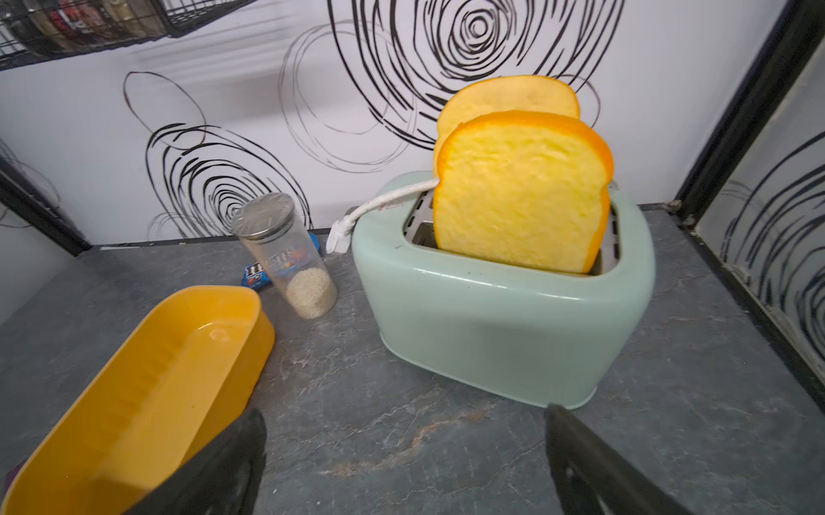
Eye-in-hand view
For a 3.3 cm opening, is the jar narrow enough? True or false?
false

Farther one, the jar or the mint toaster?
jar

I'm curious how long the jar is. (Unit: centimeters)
16.1

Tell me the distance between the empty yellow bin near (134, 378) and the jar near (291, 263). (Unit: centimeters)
23.5

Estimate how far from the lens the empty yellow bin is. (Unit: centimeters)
34.6

